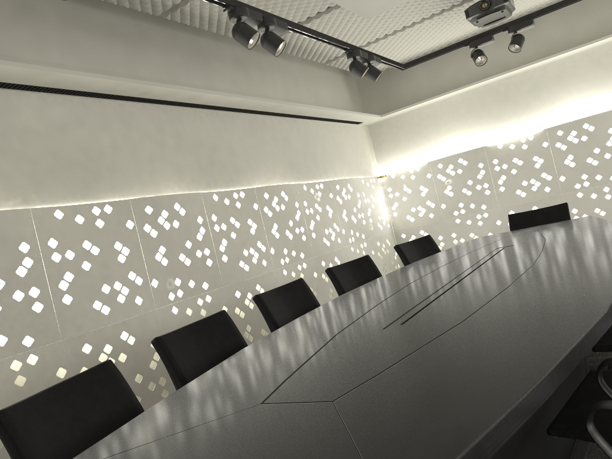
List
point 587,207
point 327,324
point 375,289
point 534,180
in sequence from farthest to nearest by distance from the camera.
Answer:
point 534,180, point 587,207, point 375,289, point 327,324

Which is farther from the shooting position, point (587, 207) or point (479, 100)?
point (479, 100)

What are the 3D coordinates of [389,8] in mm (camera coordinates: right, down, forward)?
(494, -1304, 3121)

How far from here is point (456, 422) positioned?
80 cm

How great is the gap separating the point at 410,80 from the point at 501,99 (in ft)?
3.32

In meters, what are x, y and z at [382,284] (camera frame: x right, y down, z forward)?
(0.37, 0.26, 2.54)

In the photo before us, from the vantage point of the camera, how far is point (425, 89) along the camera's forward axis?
19.1 feet

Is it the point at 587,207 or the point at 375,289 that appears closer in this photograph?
the point at 375,289

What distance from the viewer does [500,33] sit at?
5.35m

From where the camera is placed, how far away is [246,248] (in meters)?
3.81

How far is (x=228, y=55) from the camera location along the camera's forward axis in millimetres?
4223

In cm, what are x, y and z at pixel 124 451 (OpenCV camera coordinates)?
(-35, 43, 104)

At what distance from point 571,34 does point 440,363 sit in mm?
4985

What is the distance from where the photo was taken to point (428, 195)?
5.80m

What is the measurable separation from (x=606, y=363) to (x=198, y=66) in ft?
11.3

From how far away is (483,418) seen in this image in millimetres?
796

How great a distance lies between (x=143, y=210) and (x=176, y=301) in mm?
585

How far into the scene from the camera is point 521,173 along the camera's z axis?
5.27 metres

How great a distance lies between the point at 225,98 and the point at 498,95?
3.11m

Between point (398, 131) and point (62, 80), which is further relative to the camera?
point (398, 131)

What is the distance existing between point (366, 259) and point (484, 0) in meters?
2.25

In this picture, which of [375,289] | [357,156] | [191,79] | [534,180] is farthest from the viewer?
[357,156]

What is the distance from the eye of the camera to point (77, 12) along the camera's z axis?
308 cm
